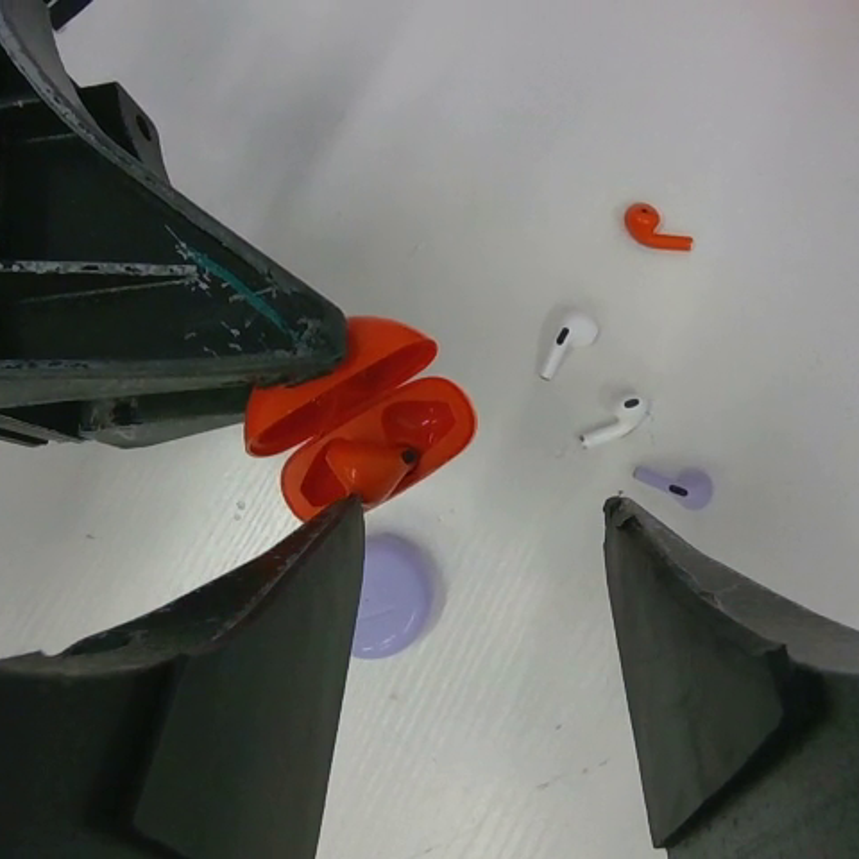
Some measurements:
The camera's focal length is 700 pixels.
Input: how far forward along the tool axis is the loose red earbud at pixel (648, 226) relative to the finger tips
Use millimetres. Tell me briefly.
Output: 179 mm along the approach axis.
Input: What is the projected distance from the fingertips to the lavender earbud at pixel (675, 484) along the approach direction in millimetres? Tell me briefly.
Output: 83 mm more.
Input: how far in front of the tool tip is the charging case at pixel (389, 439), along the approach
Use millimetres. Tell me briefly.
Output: 16 mm more.
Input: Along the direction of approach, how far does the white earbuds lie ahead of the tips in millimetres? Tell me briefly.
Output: 134 mm in the pointing direction.
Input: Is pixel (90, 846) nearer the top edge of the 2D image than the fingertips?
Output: No.
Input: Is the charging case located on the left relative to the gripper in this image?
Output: Yes
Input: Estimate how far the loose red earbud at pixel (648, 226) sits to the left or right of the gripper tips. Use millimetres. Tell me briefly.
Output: About 71 mm right, I think.
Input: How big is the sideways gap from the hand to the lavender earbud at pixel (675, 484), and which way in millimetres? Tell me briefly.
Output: Approximately 78 mm right.
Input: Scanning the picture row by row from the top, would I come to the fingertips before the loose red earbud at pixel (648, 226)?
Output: No.
